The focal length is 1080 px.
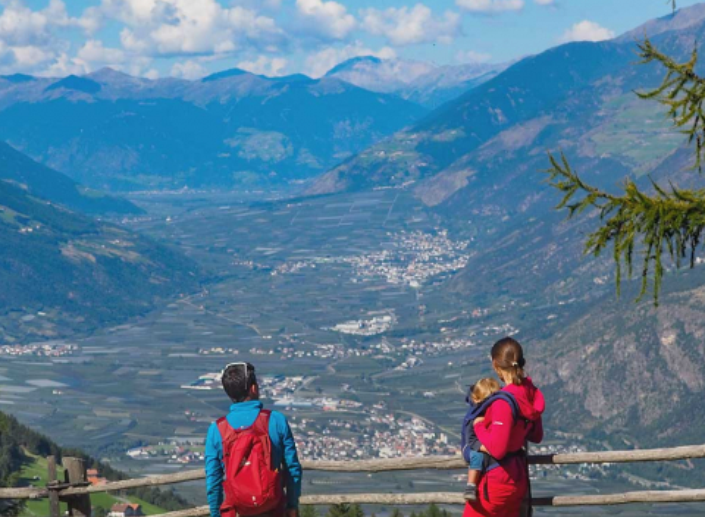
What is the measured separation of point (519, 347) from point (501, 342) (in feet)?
0.70

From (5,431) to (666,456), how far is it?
25.8m

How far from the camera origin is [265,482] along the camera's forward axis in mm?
7348

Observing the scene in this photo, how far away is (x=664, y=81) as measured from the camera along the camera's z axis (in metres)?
8.38

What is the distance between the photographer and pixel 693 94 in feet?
28.0

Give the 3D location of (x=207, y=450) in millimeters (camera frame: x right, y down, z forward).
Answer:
(-1006, 1333, 7410)

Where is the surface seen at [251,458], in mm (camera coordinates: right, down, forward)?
(-693, 1382, 7355)

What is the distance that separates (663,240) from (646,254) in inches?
6.7

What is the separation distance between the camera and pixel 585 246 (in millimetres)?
8920

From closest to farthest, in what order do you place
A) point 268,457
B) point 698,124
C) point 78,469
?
point 268,457, point 698,124, point 78,469

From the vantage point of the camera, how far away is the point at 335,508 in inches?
1934

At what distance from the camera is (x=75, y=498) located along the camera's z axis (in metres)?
11.0

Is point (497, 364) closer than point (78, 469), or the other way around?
point (497, 364)

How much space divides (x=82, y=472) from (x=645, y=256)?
5988 millimetres

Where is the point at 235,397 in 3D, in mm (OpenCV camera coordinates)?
(-827, 984, 7570)

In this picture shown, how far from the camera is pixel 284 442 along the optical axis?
7.53 m

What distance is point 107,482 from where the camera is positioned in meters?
9.85

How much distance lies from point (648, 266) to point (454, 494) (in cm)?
243

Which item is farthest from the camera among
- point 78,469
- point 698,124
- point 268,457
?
point 78,469

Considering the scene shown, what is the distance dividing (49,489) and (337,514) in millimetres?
41297

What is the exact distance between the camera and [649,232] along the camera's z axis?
8.38 meters

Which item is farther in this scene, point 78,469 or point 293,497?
point 78,469
